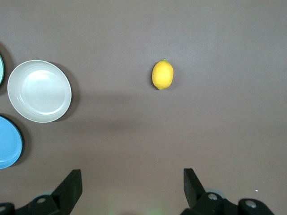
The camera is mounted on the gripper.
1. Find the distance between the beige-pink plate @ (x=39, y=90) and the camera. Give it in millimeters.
563 millimeters
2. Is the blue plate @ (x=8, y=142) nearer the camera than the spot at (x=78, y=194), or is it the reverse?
The spot at (x=78, y=194)
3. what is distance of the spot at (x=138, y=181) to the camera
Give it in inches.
25 inches
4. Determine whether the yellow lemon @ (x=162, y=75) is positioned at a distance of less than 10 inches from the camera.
No
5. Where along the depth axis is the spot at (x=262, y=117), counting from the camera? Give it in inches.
23 inches
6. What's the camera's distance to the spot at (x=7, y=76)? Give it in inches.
22 inches
